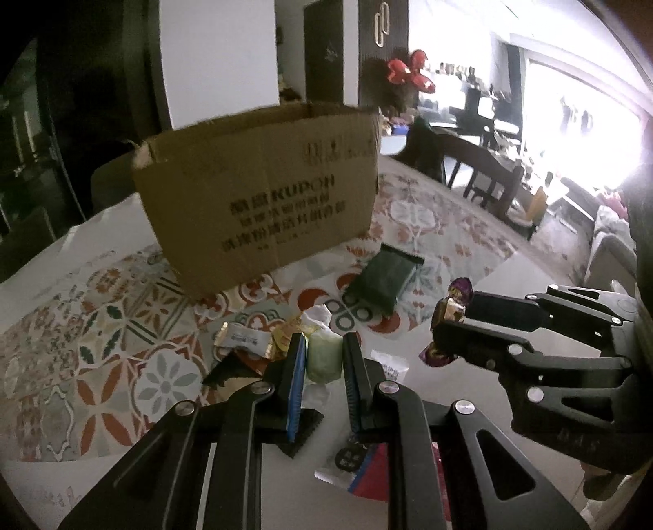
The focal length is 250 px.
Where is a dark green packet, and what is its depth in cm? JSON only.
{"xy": [382, 282], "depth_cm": 23.8}
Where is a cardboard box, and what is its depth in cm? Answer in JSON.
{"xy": [243, 195], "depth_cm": 18.9}
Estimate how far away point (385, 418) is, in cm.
7.0
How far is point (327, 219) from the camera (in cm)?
25.8
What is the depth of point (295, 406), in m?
0.077
